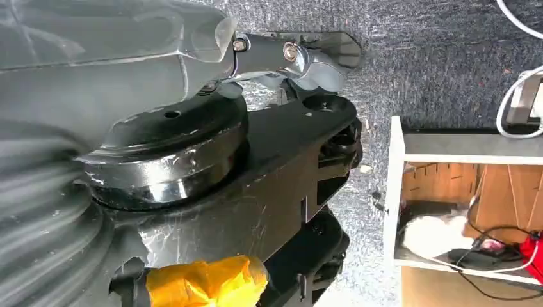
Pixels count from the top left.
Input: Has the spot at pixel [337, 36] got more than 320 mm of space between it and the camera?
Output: yep
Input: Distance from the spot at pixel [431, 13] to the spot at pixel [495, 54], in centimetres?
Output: around 15.0 cm
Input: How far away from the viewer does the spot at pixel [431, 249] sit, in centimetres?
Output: around 67.9 cm
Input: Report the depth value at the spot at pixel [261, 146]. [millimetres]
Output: around 224 mm
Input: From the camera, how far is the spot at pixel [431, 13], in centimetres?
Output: around 52.8 cm
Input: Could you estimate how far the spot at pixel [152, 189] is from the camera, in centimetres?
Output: around 15.8 cm
